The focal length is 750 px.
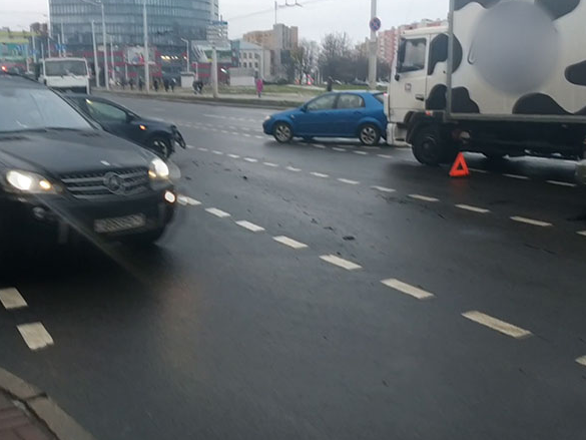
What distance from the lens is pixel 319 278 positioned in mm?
6906

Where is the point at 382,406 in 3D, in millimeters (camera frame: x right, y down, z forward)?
(497, 1040, 4225)

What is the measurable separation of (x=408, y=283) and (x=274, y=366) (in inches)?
90.7

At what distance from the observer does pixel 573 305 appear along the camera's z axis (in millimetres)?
6133

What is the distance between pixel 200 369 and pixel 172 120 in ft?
85.9

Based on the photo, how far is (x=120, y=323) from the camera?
555cm

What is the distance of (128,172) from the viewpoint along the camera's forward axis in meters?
6.81

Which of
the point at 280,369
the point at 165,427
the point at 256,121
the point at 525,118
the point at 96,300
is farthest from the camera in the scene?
the point at 256,121

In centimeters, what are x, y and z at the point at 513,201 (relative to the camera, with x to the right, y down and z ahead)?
(323, -26, 1115)

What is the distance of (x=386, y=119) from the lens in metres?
19.4

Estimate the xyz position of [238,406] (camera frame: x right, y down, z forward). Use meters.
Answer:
(-0.30, 1.04, 4.20)

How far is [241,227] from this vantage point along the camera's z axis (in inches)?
362

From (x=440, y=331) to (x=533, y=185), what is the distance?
8.05m

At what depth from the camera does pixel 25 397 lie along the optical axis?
4.08 metres

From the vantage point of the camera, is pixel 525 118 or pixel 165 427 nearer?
pixel 165 427

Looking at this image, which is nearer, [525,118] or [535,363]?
[535,363]

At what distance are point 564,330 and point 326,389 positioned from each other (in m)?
2.08

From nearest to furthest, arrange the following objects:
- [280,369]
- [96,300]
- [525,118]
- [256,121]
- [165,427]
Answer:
[165,427], [280,369], [96,300], [525,118], [256,121]

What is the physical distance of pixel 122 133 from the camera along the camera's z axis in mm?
15614

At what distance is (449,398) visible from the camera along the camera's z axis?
171 inches

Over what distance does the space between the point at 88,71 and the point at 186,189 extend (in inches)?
1090

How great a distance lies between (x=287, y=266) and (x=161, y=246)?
1517 millimetres

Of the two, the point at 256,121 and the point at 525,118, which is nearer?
the point at 525,118
